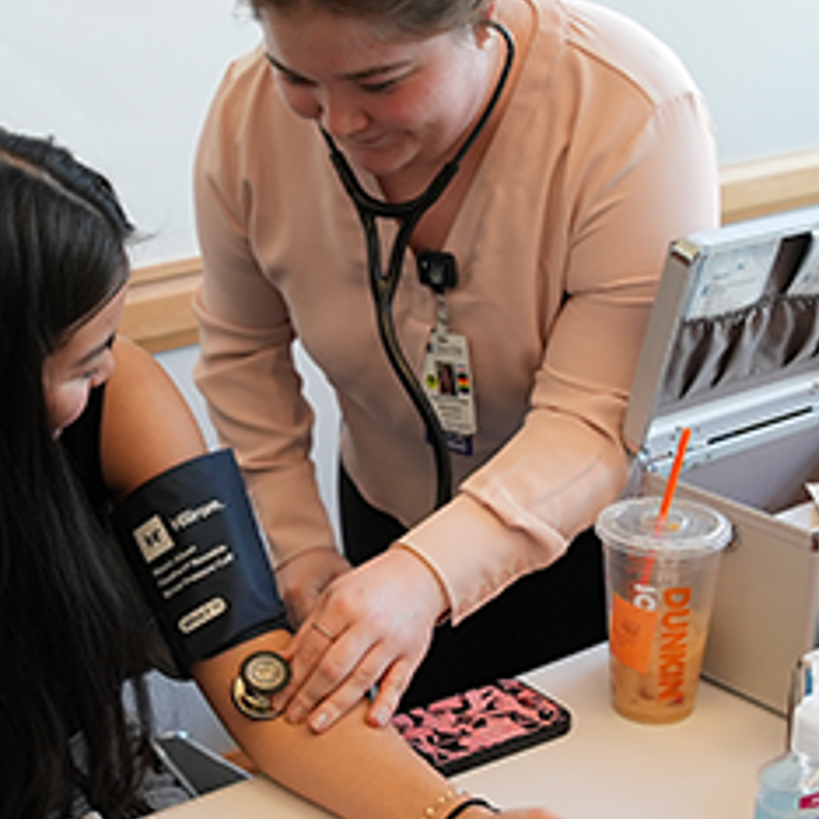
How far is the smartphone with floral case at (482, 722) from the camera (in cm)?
125.2
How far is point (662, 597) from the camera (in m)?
1.245
